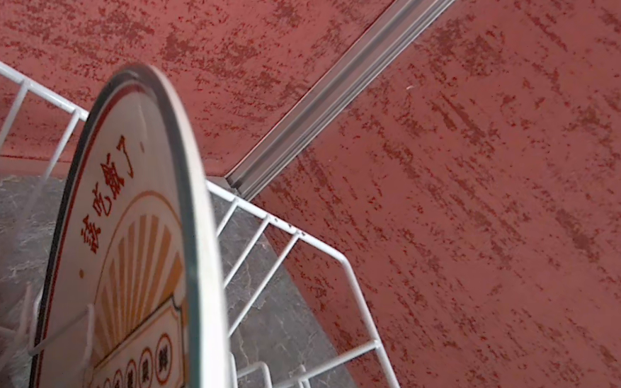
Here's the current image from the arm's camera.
1. How far off is the spot at pixel (463, 167) from whoever took this picture (meters)? Number only.
0.540
2. I'd like the distance from the camera to the orange sunburst plate at (133, 320). Give it in meters. Number only.
0.106
3. distance camera the spot at pixel (525, 9)
Give it in meters. Number only.
0.524
4. What's the z-distance of the spot at pixel (364, 10) from the camera (meters)? Number only.
0.512
5. Is the gap between the camera and the spot at pixel (438, 380) smaller than 0.2 m? Answer yes or no.
no
6. I'd like the distance from the camera to the spot at pixel (607, 86). Give it in meters. Number only.
0.499
7. Along the viewing direction, how far away is the spot at pixel (141, 304) (meters)? Number only.
0.103
8. What is the depth value of the spot at pixel (521, 76) (meters)? Number only.
0.524
